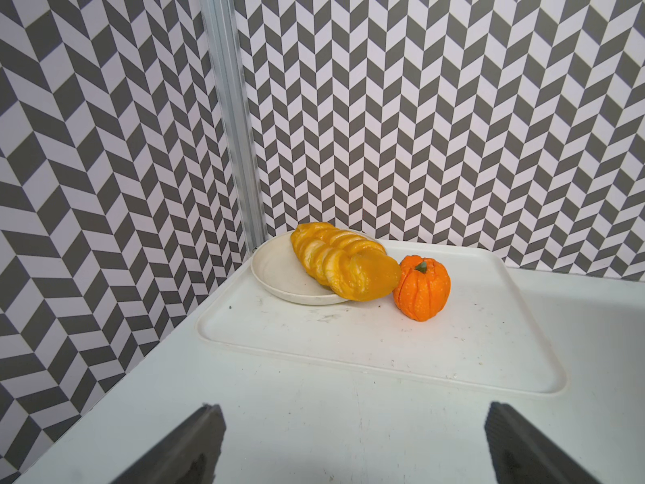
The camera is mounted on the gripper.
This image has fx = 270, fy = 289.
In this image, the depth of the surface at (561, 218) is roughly 40.8 centimetres.
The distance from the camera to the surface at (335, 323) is 32.7 centimetres.
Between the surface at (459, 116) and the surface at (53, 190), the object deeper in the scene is the surface at (459, 116).
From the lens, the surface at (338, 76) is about 41.0 centimetres away.
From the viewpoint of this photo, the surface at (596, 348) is 28.0 centimetres away.
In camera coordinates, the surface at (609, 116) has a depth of 34.3 centimetres.
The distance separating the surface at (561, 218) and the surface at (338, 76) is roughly 39.4 centimetres.
